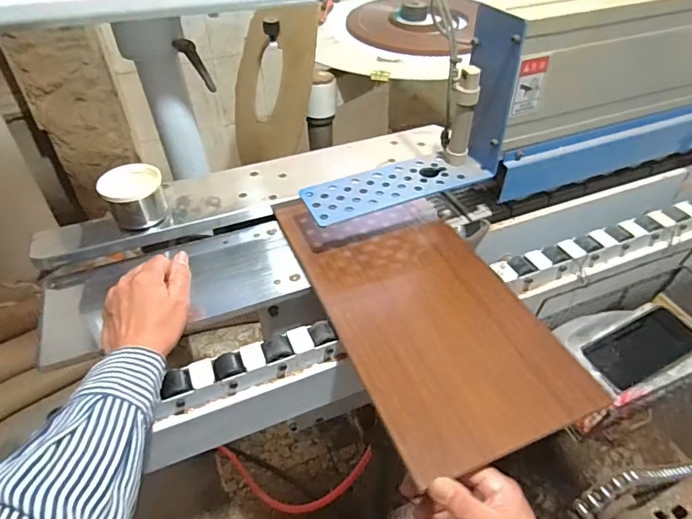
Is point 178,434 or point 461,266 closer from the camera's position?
point 178,434

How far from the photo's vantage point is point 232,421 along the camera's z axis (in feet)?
1.612

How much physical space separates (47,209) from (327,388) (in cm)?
183.4

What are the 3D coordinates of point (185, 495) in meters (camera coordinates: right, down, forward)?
(-0.431, 0.634, 1.282)

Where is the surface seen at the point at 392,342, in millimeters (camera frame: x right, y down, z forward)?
(46, 81, 467)

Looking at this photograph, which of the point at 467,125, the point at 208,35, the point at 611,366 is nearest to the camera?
the point at 467,125

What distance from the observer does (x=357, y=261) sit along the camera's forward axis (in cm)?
56.1

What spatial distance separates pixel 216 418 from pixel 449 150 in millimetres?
415

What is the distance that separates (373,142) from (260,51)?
72.4cm

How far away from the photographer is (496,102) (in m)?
0.547

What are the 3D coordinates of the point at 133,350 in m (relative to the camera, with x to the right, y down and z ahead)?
(-0.193, 0.083, 0.434)

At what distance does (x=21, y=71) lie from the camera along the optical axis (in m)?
1.637

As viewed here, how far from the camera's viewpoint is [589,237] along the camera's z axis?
23.45 inches

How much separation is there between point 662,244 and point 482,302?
0.308 meters

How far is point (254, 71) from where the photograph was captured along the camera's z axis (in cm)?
132.9

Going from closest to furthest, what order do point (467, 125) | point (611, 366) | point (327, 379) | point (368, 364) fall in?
point (368, 364) < point (327, 379) < point (467, 125) < point (611, 366)

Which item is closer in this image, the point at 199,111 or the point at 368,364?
the point at 368,364

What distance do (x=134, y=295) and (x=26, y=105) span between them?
171.3 cm

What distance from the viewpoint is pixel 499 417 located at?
40.5 cm

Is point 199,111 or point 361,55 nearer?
point 361,55

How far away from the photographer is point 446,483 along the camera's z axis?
0.361 m

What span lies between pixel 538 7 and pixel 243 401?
0.539 m

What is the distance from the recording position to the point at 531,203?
64.8 cm
